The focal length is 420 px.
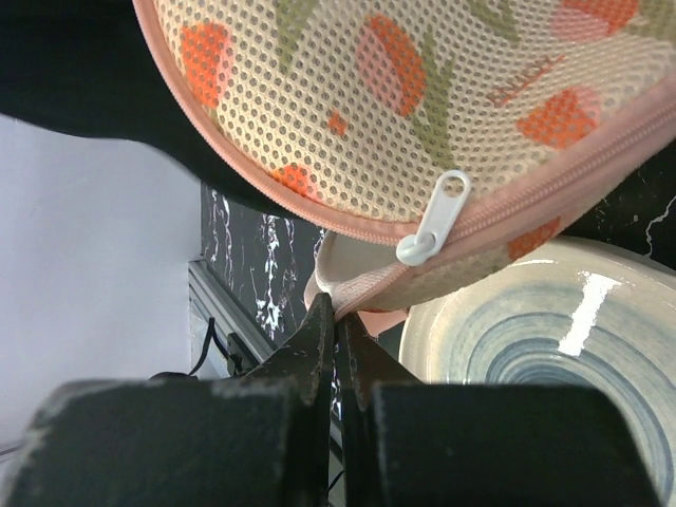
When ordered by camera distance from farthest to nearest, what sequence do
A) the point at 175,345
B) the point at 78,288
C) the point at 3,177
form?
the point at 175,345, the point at 78,288, the point at 3,177

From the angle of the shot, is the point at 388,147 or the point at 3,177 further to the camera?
the point at 3,177

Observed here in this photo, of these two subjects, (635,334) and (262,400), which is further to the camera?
(635,334)

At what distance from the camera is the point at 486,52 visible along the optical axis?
11.6cm

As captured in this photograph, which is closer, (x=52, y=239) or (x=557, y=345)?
(x=557, y=345)

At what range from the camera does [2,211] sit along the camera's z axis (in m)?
0.545

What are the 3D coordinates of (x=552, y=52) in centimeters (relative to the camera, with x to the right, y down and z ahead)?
(5.6, -5.5, 10.9)

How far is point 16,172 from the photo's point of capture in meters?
0.536

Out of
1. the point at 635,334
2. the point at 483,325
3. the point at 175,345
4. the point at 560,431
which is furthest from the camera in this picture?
the point at 175,345

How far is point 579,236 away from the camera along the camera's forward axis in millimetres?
186

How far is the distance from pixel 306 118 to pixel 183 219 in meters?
0.628

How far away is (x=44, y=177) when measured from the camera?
1.821 ft

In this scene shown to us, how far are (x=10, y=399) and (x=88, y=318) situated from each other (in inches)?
6.83

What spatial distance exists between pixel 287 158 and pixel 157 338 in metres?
0.742

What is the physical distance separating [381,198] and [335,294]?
0.034 m

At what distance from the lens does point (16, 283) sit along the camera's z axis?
0.589 metres

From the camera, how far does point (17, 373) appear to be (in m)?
0.642

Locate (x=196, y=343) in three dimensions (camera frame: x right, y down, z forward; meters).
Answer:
(-0.263, 0.155, 0.747)

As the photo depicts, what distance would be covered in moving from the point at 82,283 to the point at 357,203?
67.3cm

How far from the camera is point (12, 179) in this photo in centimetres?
53.6

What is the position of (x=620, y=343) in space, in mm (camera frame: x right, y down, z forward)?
(115, 35, 168)

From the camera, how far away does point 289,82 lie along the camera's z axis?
11.0 cm

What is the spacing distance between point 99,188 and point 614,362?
2.127 feet
